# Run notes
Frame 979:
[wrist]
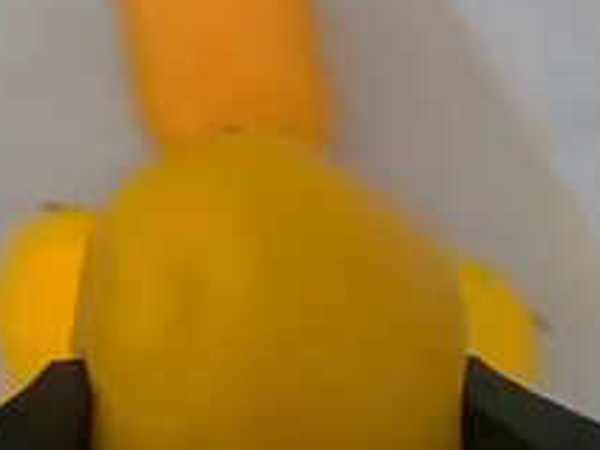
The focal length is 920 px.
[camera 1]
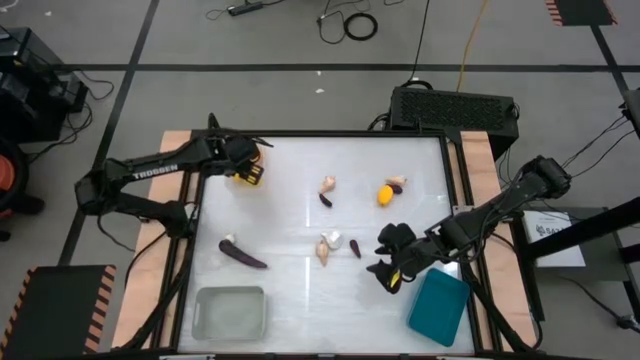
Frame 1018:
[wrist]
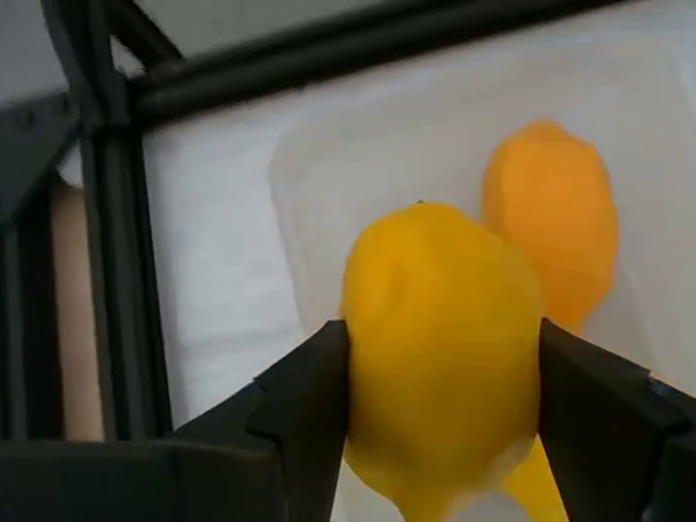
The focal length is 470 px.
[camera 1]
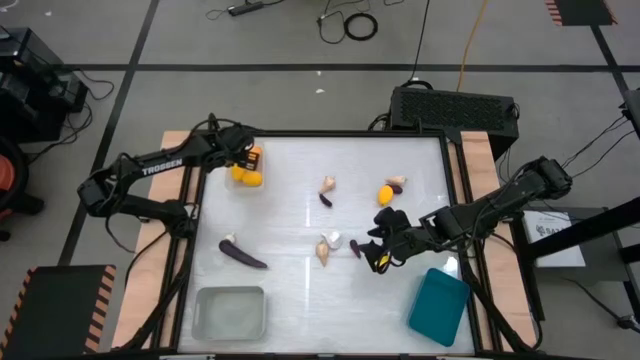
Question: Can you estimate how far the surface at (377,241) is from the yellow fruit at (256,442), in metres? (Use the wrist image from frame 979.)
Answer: 0.027 meters.

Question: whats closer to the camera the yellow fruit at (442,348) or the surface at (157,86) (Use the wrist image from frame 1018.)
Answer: The yellow fruit at (442,348).

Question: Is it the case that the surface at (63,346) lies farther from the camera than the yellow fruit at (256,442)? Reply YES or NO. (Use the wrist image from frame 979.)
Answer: YES.

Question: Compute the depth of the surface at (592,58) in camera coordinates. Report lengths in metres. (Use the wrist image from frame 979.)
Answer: 0.242 meters.

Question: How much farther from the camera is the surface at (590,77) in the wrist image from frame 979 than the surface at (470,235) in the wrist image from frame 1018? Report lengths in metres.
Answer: 0.145 meters.

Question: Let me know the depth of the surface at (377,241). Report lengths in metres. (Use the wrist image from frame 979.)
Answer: 0.099 meters.

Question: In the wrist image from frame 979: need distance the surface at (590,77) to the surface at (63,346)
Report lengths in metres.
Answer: 0.145 meters.

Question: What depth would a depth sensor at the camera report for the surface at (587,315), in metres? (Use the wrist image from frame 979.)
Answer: 0.232 meters.

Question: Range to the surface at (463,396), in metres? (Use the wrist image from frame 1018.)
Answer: 0.083 meters.

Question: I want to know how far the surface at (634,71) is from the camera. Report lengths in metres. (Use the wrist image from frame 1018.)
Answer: 0.197 meters.

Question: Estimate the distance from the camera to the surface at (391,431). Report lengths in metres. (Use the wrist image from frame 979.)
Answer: 0.089 meters.

